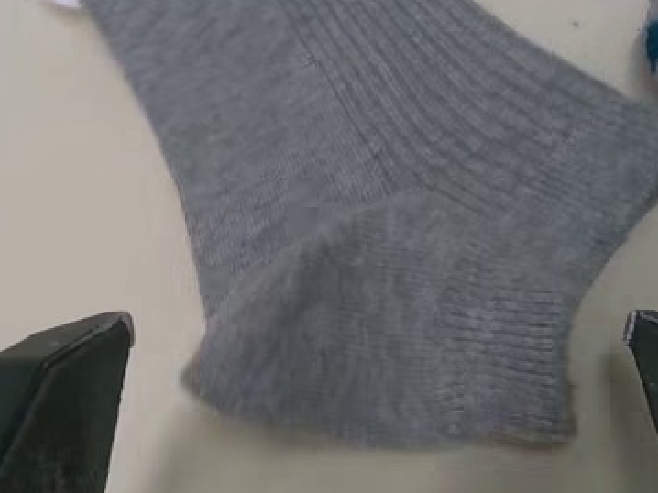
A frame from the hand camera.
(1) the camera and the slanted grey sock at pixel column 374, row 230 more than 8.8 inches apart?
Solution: No.
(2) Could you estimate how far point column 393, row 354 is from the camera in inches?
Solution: 4.5 inches.
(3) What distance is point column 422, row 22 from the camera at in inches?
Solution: 5.8 inches.
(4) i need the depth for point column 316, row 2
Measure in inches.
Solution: 6.2 inches.
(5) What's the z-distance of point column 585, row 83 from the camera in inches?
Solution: 5.1 inches.
